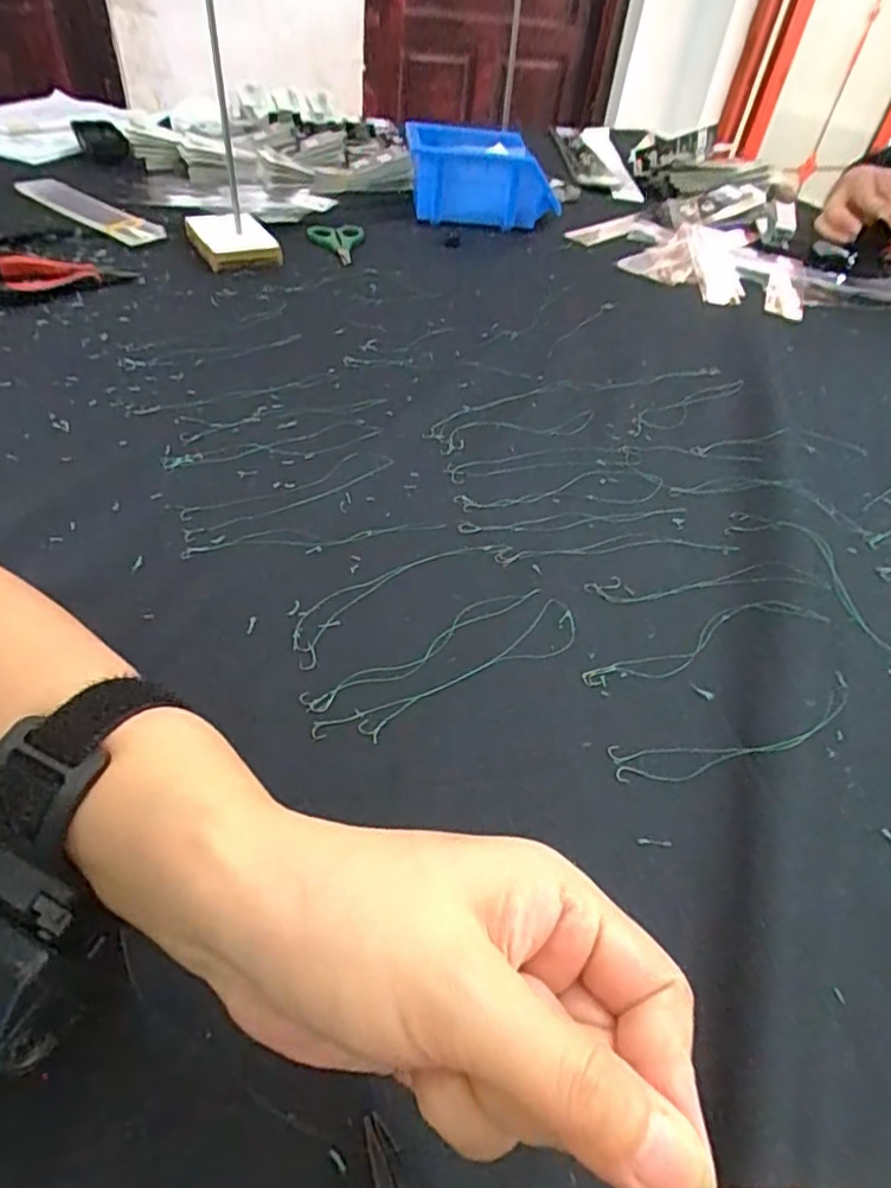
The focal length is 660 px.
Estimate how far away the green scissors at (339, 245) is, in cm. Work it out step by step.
Edges: (306, 234), (364, 234)
True size parallel to the image plane ~ 6.3 cm
Size in the image = 364 - 306 = 58 px
Depth = focal length * true size / size in the image = 660 * 6.3 / 58 = 71.7 cm
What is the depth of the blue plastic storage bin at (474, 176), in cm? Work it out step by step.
Edges: (412, 185), (557, 197)
True size parallel to the image plane ~ 18.0 cm
Size in the image = sqrt((557 - 412)**2 + (197 - 185)**2) = 145 px
Depth = focal length * true size / size in the image = 660 * 18.0 / 145 = 81.9 cm
